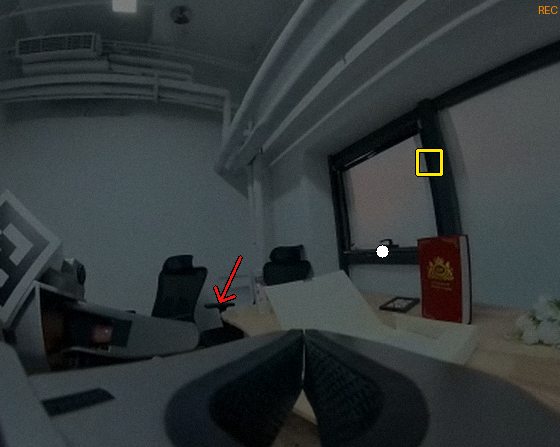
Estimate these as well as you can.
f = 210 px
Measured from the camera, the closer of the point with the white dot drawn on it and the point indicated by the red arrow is the point with the white dot drawn on it.
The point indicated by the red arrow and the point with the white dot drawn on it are 1.7 m apart.
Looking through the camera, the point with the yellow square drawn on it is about 1.0 m away.
